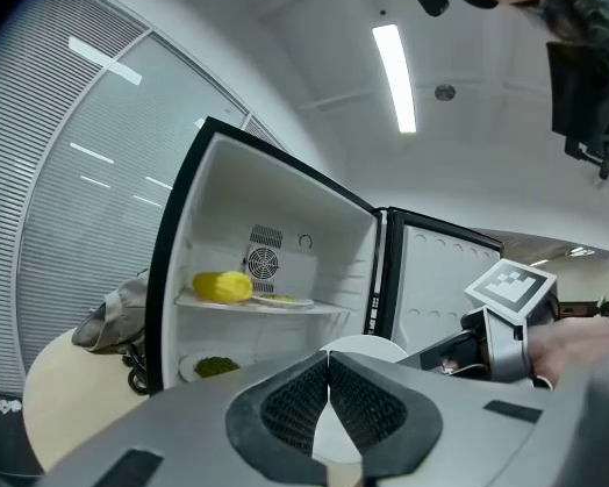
[request] Is the camera more than 200 mm away from the spot at (350, 231)?
[reply] yes
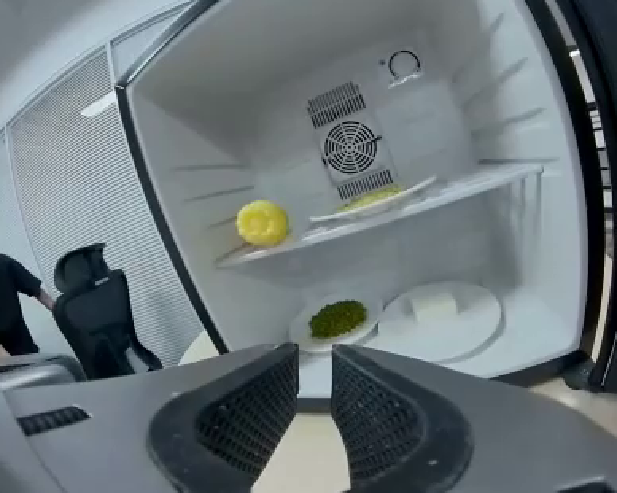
[request] Is the camera more than 500 mm away from the spot at (202, 164)?
[reply] no
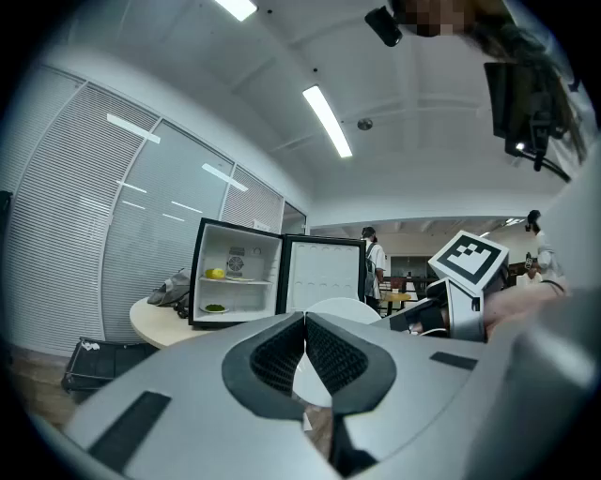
[request] Is the camera more than 200 mm away from the spot at (194, 314)?
[reply] yes
